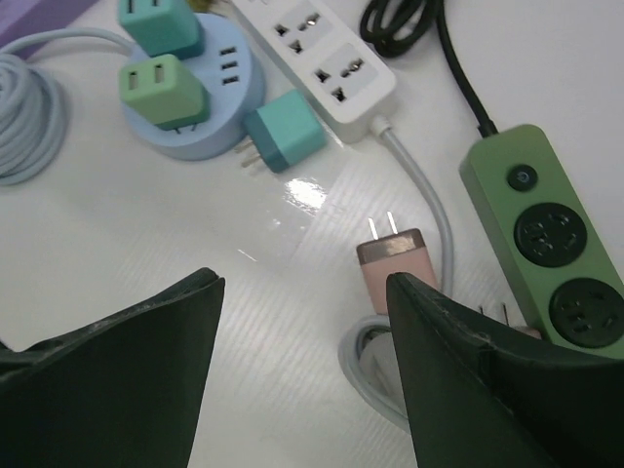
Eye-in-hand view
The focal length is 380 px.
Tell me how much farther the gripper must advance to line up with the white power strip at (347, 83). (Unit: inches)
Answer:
6.0 inches
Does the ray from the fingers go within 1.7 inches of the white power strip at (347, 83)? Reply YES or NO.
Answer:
YES
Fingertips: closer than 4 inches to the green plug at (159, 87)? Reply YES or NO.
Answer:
NO
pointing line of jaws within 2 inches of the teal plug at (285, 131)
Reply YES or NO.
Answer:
YES
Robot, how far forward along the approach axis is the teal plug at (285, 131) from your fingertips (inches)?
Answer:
5.3 inches
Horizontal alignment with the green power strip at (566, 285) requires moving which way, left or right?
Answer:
Right
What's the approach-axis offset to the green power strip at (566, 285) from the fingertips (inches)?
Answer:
1.1 inches
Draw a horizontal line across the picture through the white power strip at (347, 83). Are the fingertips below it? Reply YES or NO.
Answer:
YES
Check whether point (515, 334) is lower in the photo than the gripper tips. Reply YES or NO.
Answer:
YES
